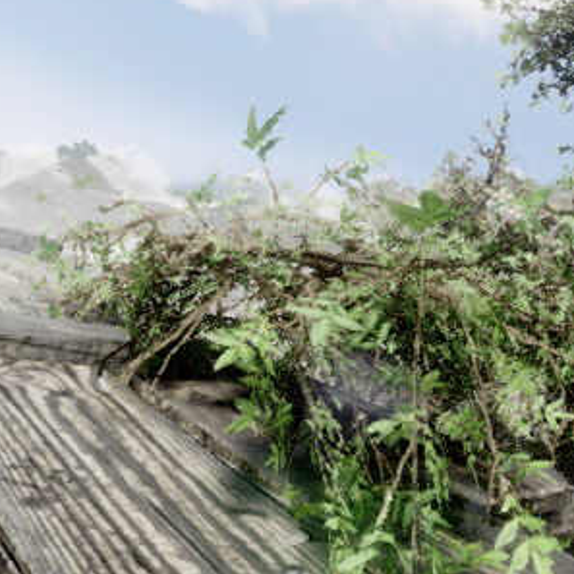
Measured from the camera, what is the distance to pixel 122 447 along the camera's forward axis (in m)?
1.48

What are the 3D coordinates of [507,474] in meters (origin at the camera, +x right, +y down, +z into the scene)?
(0.75, 0.64, 2.02)

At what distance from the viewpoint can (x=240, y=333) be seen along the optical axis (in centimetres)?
105

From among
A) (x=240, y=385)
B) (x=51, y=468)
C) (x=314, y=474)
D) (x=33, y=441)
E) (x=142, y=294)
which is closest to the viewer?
(x=51, y=468)

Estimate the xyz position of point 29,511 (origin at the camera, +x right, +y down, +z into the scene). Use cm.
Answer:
(-41, 37, 109)

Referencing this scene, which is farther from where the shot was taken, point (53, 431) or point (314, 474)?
point (314, 474)

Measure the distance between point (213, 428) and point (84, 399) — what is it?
1.14 feet

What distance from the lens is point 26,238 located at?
111ft

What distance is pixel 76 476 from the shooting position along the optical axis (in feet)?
4.15

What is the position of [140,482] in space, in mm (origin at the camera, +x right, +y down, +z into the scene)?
(-287, 398, 1313)

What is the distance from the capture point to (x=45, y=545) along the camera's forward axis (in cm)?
100

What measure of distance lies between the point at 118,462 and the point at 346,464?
0.54 meters

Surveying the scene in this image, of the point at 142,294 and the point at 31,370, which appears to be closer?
the point at 31,370

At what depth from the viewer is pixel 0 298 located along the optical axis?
276 centimetres

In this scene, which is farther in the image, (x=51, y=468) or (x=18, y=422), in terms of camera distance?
(x=18, y=422)

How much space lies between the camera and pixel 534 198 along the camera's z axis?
121 cm

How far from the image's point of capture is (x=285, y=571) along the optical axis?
3.62 feet

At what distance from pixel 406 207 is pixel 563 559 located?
958mm

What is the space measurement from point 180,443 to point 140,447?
13 cm

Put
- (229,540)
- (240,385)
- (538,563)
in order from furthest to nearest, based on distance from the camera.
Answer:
(240,385) → (229,540) → (538,563)

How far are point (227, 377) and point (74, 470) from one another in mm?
1300

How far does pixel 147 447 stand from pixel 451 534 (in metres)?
0.74

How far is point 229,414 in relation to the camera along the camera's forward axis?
1.98 metres
